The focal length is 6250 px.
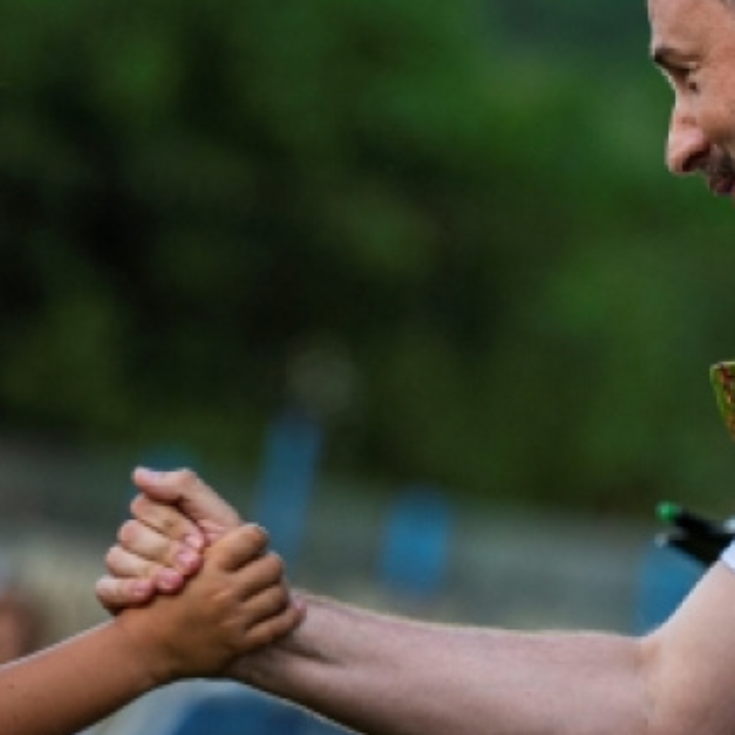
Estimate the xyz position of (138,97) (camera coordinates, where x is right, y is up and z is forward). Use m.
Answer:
(-2.29, 2.70, 62.67)

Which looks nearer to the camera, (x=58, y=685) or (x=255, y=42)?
(x=58, y=685)

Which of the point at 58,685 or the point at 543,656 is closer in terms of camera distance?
the point at 58,685

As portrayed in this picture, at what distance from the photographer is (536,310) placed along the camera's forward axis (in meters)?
69.5

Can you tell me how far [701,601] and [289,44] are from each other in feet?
190

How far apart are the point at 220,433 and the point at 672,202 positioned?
29.2 ft

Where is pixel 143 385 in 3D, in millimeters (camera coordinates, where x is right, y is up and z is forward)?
(-2370, -193, 66061)

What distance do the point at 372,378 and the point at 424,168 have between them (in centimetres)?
244

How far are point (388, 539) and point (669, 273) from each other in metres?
34.9

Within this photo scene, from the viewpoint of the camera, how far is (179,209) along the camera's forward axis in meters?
65.0

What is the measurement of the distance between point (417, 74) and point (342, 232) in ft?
8.09

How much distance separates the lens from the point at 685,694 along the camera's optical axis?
725 cm

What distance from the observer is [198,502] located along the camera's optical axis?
6985mm

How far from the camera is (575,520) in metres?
68.6

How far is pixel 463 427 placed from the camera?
68.6 m

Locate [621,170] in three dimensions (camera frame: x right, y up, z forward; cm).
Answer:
(300, 232, 7386)

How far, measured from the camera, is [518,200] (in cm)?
7134

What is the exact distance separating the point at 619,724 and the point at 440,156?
61.5 m

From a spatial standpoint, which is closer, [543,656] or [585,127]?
[543,656]

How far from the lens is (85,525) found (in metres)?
39.4

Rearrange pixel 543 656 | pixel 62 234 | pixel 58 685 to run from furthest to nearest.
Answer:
pixel 62 234 > pixel 543 656 > pixel 58 685

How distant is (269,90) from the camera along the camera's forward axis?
6540 cm

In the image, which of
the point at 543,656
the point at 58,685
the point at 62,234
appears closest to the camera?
the point at 58,685
